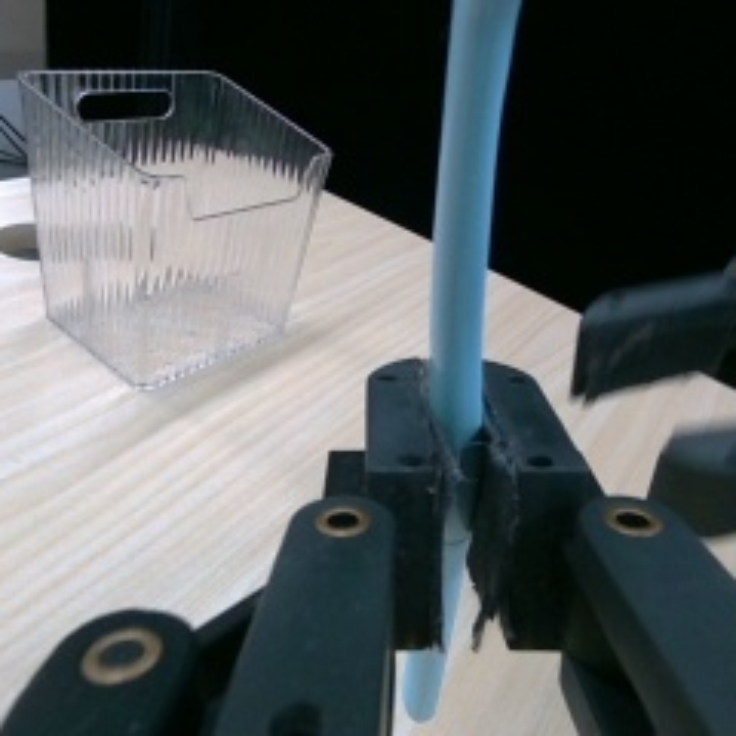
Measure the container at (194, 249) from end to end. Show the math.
Actual size ≈ 15.5 cm
Edges: (174, 72), (174, 378)
Size in the image = 378 − 72 = 306 px
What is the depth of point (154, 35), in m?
1.152
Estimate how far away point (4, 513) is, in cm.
23.6
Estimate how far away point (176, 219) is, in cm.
26.3
